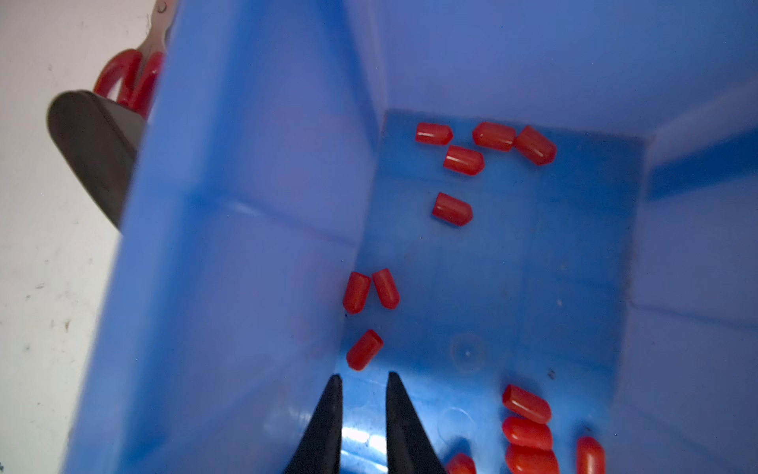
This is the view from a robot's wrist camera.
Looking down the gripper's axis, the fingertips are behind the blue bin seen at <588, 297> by 1.5 inches.
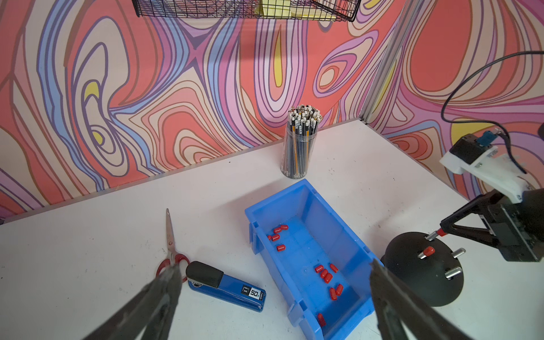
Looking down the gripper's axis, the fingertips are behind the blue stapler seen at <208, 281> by 5.7 inches.
